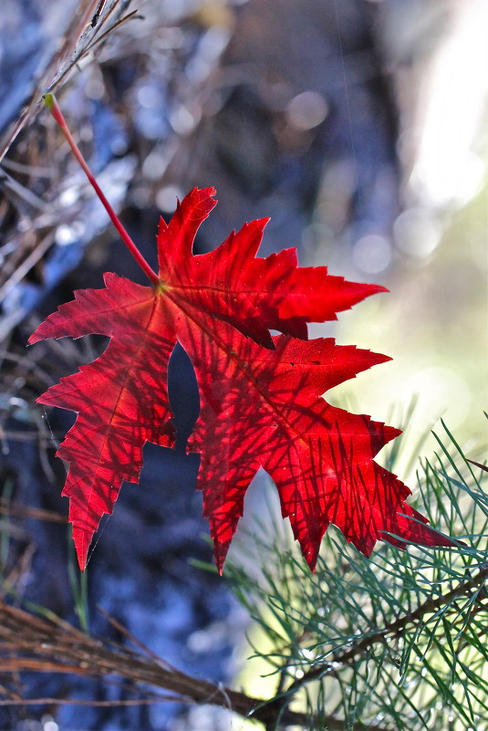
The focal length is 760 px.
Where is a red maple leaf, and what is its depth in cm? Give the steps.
Pixel: (230, 389)
Edge pixels: (80, 290), (449, 542)
Size in the image = √((449 - 80)² + (542 - 290)²) = 447 px
Actual size ≈ 8.8 cm
Depth = focal length · actual size / size in the image = 760 · 8.8 / 447 = 15.0 cm
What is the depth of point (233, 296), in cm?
14.8
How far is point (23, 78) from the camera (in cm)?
20.1
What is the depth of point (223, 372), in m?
0.156
